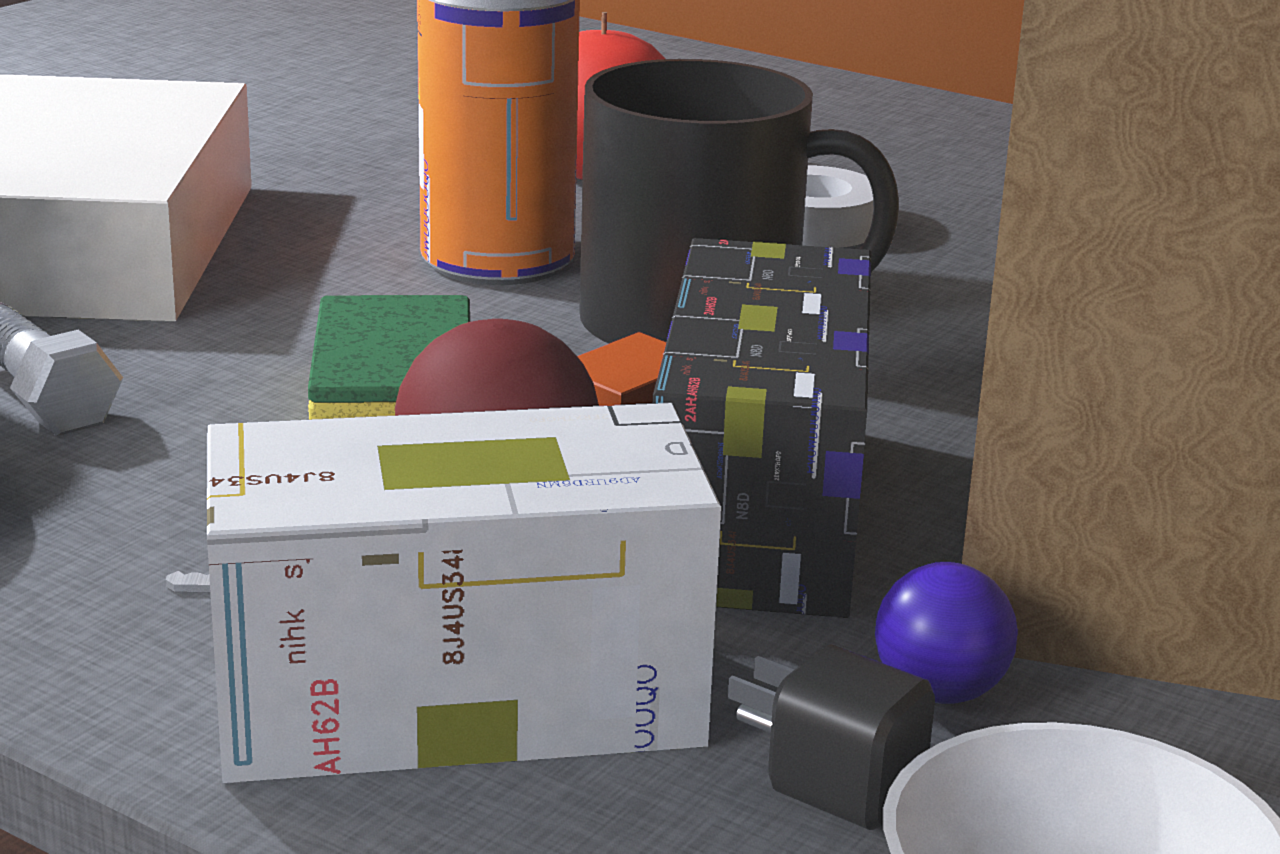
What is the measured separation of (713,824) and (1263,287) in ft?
0.67

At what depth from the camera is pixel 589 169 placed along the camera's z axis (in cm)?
81.3

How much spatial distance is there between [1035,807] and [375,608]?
0.18m

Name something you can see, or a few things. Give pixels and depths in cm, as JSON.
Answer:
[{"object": "bolt", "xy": [57, 374], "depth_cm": 72.7}, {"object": "mug", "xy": [697, 179], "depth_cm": 78.5}]

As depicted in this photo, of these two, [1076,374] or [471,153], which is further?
[471,153]

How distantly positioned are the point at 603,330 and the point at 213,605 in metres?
0.32

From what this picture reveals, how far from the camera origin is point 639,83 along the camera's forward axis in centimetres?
85.0

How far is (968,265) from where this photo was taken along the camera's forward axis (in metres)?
0.92

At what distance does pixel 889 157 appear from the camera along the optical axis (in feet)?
3.47

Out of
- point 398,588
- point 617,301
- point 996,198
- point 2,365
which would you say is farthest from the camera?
point 996,198

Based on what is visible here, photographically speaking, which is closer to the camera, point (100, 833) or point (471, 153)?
point (100, 833)

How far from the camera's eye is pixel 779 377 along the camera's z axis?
629 millimetres

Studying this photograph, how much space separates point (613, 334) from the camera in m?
0.82

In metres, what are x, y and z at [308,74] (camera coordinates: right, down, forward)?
(-0.182, -0.194, 1.158)

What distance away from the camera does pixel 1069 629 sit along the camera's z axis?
615 millimetres

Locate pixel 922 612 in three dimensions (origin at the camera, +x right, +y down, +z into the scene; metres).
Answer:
(0.078, 0.051, 0.580)

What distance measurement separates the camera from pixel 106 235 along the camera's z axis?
0.82m

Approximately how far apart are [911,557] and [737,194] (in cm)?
17.9
